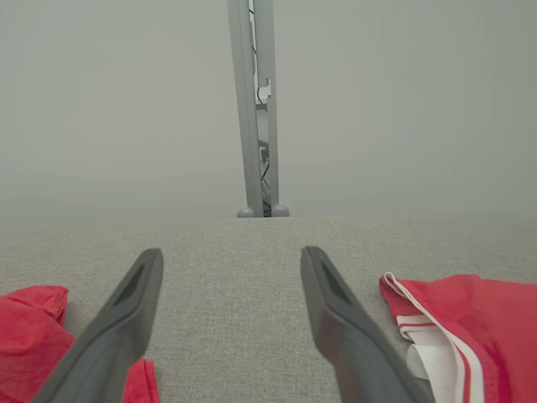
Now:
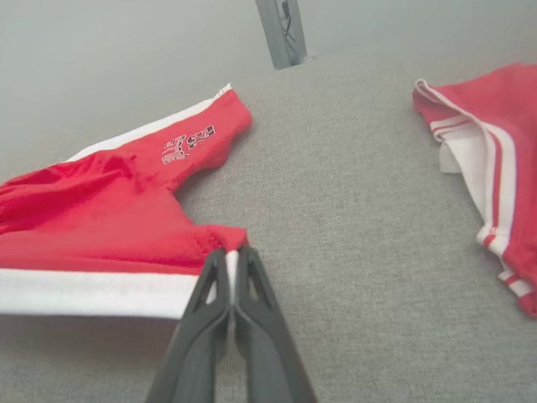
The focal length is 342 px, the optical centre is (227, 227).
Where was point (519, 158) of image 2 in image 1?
[486, 383]
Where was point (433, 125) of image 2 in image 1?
[399, 319]
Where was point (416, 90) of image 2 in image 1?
[384, 280]
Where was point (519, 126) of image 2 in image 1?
[483, 346]
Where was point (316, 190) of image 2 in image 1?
[280, 366]
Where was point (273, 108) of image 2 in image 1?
[245, 258]
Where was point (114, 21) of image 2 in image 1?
[109, 134]
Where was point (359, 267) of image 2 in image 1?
out of view
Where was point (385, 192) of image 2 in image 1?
hidden
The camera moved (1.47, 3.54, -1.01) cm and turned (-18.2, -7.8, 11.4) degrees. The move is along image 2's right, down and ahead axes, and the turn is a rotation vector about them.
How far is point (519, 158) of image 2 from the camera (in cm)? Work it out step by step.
Match in image 1: (486, 383)
Lens distortion: too large to triangulate
Depth by eye ≈ 18.7 cm
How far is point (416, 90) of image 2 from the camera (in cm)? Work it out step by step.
Match in image 1: (384, 280)
Lens distortion: small
With the camera's turn undone = (384, 280) rotated by (18.2, 7.8, -11.4) degrees = (445, 130)
Disparity in y = 130 − 90 = 40 px
Pixels from centre = 130 − 227 = -97 px
Depth = (focal length × move down − pixels from centre × move ahead) ÷ disparity = (342 × 3.54 − (-97) × (-1.01)) ÷ 40 = (1210.68 − 97.97) ÷ 40 = 1112.71 ÷ 40 = 27.8 cm
